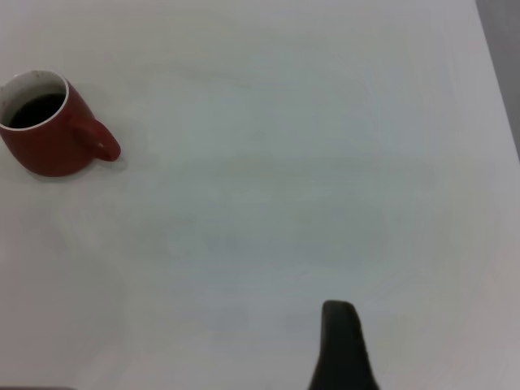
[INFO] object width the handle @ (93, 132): 2.7 cm
